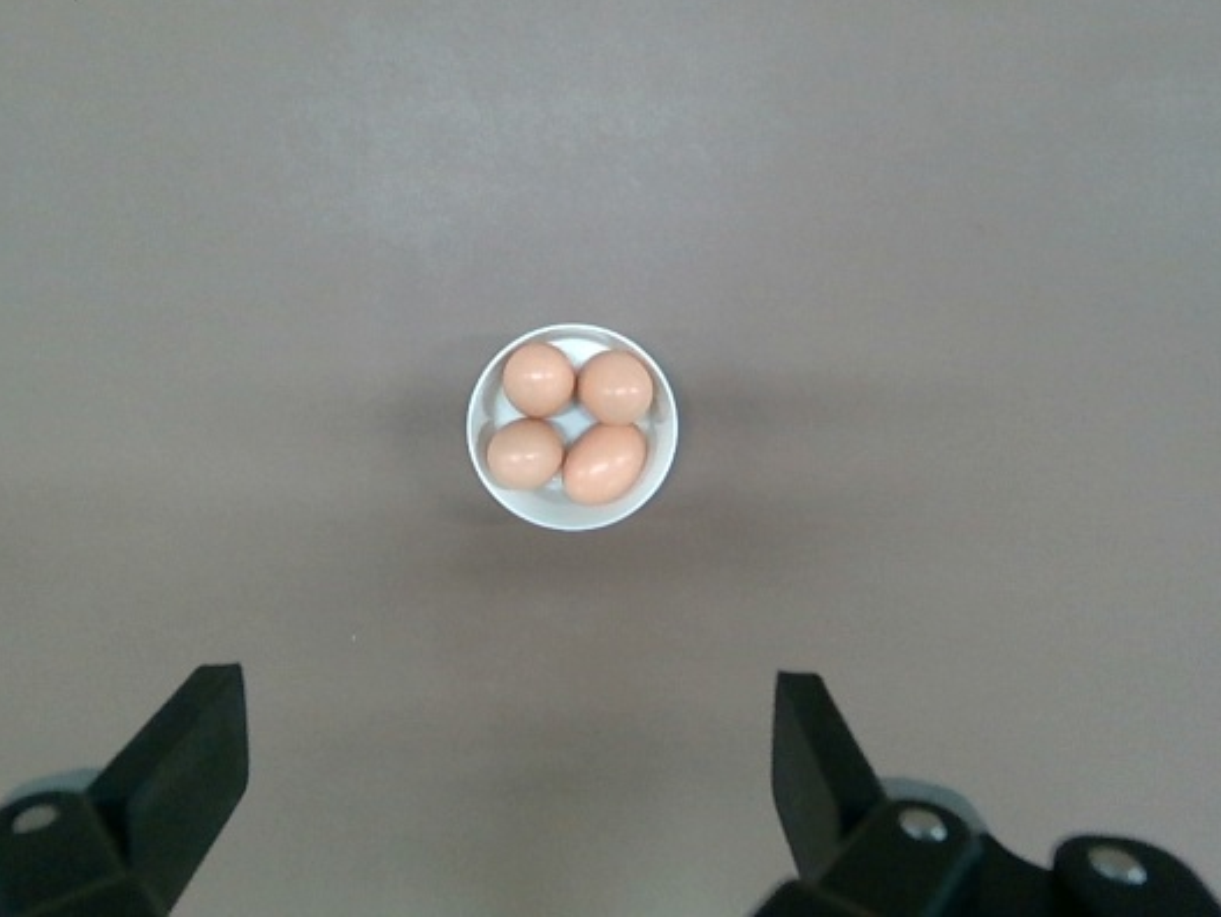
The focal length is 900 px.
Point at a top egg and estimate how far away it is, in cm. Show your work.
Pixel: (537, 372)
Edge pixels: (512, 353), (564, 405)
Apparent span = sqrt((564 - 512)**2 + (405 - 353)**2) = 74 px
Real span ~ 4.2 cm
Depth = focal length * real span / apparent span = 900 * 4.2 / 74 = 51.1 cm
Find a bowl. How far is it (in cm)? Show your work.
Pixel: (548, 504)
Edge pixels: (467, 427), (676, 427)
Apparent span = 676 - 467 = 209 px
Real span ~ 12.1 cm
Depth = focal length * real span / apparent span = 900 * 12.1 / 209 = 52.1 cm
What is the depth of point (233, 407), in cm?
55.3
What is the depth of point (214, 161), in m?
0.533
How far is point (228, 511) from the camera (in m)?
0.562
